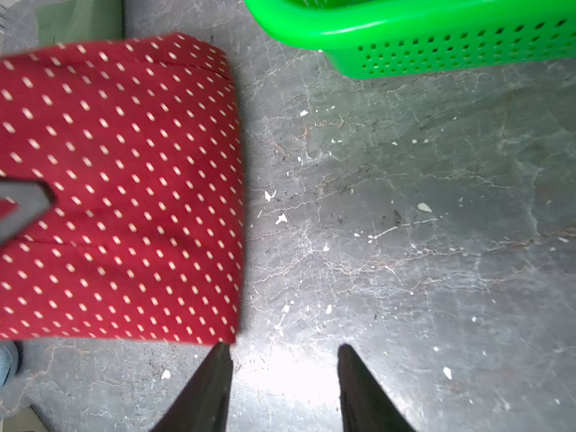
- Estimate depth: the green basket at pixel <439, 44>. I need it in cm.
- 13.2 cm.
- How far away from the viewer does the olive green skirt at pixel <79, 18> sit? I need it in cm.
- 28.9 cm.
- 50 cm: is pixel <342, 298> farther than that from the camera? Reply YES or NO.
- NO.
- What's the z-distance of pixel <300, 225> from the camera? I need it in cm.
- 20.7 cm.
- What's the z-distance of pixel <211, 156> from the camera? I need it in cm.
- 19.7 cm.
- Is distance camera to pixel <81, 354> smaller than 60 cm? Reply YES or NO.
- YES.
